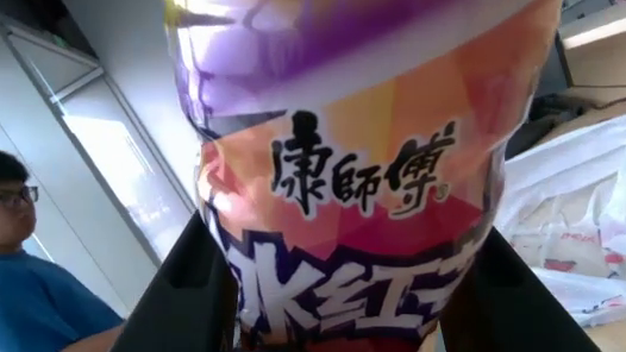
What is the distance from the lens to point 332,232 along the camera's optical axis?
6.2 centimetres

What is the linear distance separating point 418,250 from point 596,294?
0.359 metres

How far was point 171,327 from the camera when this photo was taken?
0.227 ft

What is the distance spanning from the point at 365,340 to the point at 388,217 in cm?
3.0

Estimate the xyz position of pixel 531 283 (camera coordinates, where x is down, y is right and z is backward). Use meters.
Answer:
(0.023, 0.046, -0.081)

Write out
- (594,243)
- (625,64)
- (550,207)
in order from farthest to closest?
1. (625,64)
2. (550,207)
3. (594,243)

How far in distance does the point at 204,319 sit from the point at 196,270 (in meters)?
0.014

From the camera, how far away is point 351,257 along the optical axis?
0.065 meters

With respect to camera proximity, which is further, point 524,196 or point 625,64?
point 625,64

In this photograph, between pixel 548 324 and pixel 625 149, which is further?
pixel 625 149

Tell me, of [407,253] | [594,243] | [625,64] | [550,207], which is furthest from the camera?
[625,64]

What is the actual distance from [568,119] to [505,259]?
0.875 metres

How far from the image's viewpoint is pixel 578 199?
0.522 m

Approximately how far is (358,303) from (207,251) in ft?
0.120

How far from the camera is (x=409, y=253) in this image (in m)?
0.066

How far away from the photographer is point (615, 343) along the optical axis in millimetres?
316

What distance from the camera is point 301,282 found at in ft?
0.222

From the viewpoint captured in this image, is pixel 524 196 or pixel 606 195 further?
pixel 524 196

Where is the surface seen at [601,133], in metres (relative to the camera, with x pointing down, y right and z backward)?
(-0.052, 0.358, -0.488)

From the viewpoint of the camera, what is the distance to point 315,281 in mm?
67

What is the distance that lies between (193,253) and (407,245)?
0.048 meters

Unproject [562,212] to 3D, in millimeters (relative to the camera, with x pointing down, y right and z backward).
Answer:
(49, 333, -521)

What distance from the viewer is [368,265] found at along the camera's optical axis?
0.066m
